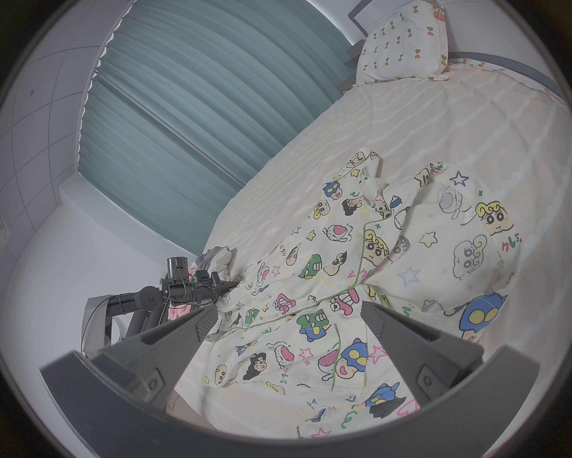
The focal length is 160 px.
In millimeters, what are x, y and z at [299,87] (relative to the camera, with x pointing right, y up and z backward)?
(119, 1199, -1031)

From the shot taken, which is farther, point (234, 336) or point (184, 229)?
point (184, 229)

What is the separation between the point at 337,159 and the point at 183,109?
1.570 metres

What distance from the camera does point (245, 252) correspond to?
53.7 cm

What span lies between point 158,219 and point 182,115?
60.37 inches

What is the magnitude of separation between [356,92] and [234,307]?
3.785ft

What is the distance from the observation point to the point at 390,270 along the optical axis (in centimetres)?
16.8

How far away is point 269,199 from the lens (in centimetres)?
65.9

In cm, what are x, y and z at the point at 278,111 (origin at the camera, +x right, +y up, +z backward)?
(-6.4, 102.5, -117.0)

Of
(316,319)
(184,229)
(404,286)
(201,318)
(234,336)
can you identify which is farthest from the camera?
(184,229)

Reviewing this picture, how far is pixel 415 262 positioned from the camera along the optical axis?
0.156m

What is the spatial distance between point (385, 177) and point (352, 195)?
75 mm

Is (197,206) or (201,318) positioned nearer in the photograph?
(201,318)

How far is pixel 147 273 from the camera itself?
1.782 metres

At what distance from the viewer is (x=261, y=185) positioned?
907 mm

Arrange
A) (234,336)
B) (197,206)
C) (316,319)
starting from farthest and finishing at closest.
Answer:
1. (197,206)
2. (234,336)
3. (316,319)

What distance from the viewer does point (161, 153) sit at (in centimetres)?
130.6

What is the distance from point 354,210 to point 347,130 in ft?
1.272

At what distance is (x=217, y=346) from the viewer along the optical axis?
27.4 centimetres

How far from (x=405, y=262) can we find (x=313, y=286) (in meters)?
0.139

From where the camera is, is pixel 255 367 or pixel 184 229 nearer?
pixel 255 367

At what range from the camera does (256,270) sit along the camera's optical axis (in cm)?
40.6

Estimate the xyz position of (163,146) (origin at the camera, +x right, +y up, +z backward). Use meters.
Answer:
(-1.309, 0.876, -1.266)
